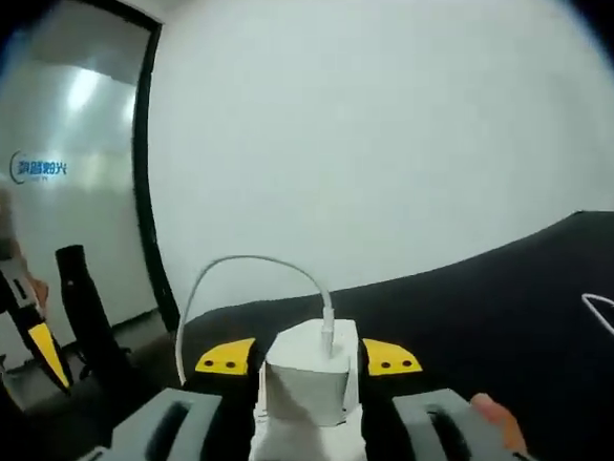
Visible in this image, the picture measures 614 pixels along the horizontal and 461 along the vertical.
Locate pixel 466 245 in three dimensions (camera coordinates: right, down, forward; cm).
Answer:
(35.9, 3.0, 40.6)

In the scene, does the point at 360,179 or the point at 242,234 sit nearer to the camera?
the point at 360,179

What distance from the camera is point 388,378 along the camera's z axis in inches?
2.54

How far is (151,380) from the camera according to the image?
20.6cm

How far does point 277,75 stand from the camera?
0.494 m

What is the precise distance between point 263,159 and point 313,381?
0.514 metres

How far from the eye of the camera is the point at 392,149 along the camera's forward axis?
1.438 ft

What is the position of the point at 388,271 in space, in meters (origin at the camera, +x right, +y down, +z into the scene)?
(0.182, 0.090, 0.465)

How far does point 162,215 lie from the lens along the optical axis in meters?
0.643

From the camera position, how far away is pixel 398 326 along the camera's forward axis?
9.85 inches

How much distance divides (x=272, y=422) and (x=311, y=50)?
0.710m

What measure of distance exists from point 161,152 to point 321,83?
585mm

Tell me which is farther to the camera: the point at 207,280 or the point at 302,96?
the point at 207,280

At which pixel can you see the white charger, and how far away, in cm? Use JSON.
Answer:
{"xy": [308, 385], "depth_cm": 8.4}

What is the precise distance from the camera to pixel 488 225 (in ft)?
1.260

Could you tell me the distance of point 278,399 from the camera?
8.8 centimetres

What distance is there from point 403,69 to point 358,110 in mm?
177

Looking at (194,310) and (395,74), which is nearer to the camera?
(395,74)
